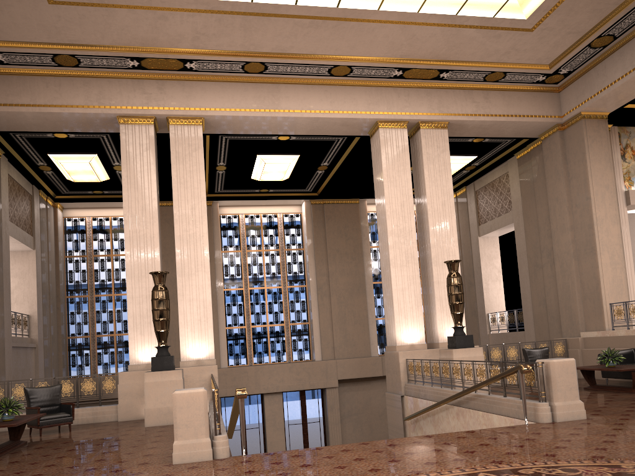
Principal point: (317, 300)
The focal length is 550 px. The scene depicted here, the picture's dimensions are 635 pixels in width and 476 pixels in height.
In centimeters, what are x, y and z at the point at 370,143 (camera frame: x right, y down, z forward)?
(138, -409, 1420)

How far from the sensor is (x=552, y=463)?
5.02 m

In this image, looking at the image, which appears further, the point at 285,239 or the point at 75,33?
the point at 285,239

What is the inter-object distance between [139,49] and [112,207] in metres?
8.59

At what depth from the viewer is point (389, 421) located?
503 inches

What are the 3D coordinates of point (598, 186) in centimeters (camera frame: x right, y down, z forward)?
(671, -272, 1304)

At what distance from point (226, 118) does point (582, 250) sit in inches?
356

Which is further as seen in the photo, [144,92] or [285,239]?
[285,239]

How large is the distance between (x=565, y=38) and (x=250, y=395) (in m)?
13.4

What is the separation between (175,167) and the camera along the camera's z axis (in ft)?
38.5

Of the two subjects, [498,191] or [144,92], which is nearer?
[144,92]

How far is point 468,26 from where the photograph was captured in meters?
10.9

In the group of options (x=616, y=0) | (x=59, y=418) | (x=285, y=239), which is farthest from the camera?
(x=285, y=239)

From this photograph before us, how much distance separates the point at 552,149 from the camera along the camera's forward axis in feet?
46.1

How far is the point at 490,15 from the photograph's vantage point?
415 inches

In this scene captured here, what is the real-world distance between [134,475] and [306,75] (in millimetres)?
9564

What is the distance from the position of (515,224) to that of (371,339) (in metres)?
6.20

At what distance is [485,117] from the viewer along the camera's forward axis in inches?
520

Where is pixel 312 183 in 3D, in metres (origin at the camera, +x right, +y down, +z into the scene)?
(-0.17, -3.84, 17.82)

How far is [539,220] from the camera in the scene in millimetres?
14928

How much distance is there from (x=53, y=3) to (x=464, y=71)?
8.51 metres

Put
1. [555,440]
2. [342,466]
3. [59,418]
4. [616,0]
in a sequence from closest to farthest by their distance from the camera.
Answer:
[342,466] < [555,440] < [59,418] < [616,0]

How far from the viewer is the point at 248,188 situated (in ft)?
58.7
